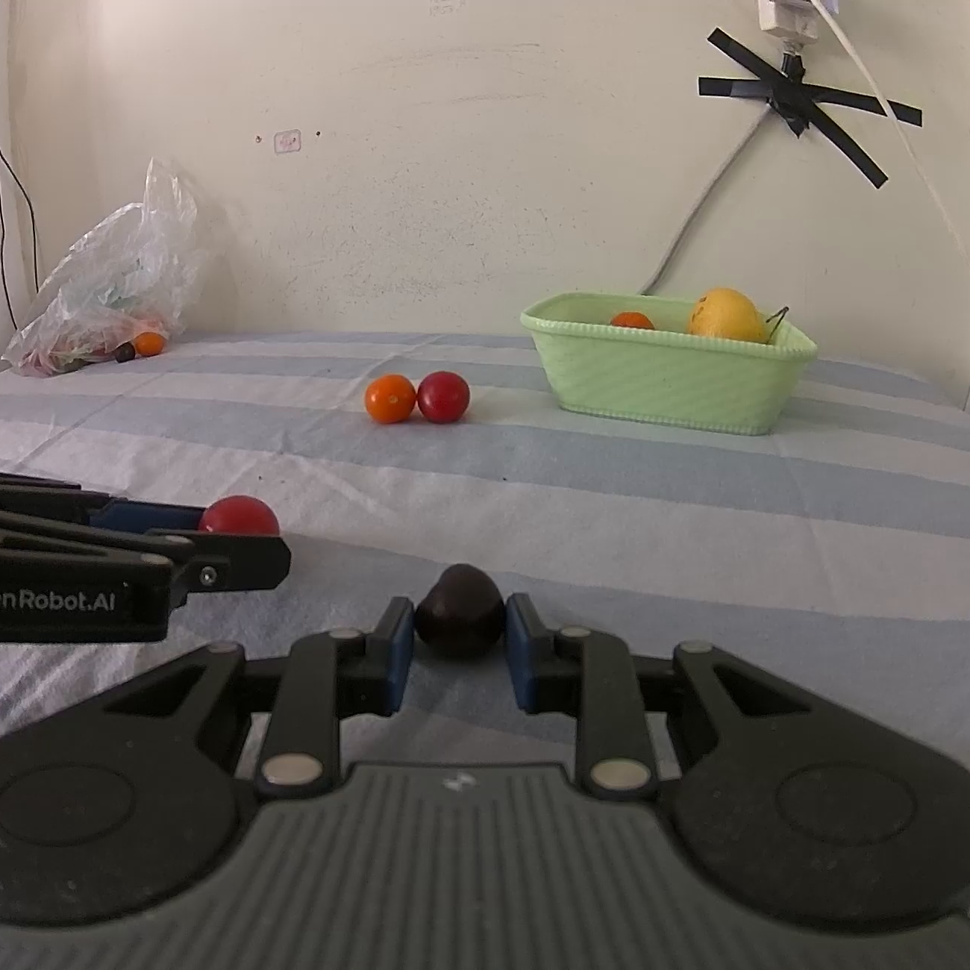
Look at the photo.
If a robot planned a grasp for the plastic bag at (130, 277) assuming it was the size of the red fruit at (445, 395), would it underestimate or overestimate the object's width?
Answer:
underestimate
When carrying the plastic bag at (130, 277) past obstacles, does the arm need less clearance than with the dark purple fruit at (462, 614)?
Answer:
no
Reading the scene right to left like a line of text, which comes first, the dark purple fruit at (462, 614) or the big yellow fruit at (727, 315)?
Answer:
the big yellow fruit
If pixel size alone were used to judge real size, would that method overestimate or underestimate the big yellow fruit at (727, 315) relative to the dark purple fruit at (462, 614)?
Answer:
underestimate
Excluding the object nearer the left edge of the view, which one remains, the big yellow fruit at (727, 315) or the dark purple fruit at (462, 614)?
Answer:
the big yellow fruit
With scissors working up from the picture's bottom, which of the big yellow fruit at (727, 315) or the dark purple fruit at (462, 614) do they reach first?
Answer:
the dark purple fruit
